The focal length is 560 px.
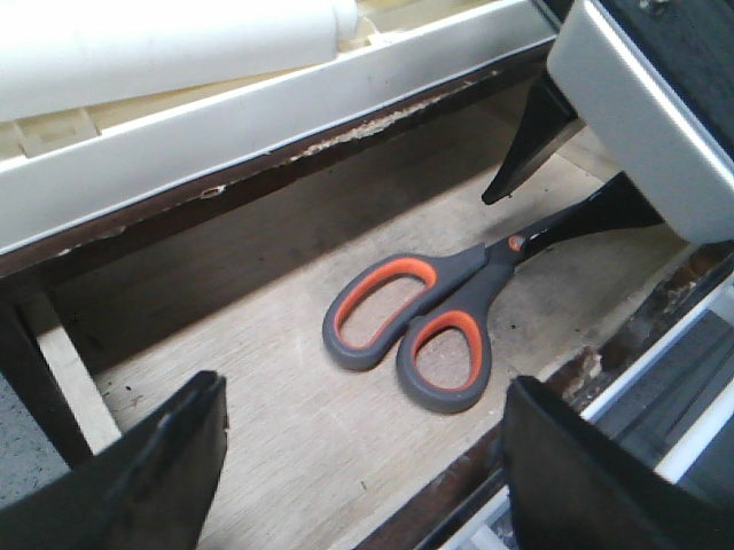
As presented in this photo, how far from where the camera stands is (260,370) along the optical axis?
24.5 centimetres

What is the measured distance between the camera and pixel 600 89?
13.9 cm

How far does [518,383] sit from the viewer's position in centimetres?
10.8

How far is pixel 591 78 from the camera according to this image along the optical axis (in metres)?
0.140

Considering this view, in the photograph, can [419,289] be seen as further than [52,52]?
Yes

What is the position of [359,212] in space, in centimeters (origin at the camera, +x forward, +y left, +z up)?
(31.9, 0.5, 2.2)

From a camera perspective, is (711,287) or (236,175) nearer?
(236,175)

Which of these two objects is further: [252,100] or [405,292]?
[405,292]

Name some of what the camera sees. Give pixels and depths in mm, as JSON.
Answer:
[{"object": "scissors", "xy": [465, 285], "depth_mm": 278}, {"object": "white roll", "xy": [150, 47], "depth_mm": 169}]

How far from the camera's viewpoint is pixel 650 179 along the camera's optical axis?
143 millimetres

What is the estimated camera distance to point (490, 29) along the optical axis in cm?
25.8

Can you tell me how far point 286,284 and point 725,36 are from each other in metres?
0.203

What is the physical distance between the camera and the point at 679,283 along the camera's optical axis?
0.686 feet

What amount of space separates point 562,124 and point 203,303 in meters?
0.177

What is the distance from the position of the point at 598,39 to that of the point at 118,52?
5.09 inches

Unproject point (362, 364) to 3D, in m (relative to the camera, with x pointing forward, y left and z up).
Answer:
(0.243, 0.002, -0.048)

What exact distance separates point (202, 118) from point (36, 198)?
56 millimetres

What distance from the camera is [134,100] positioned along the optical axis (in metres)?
0.178
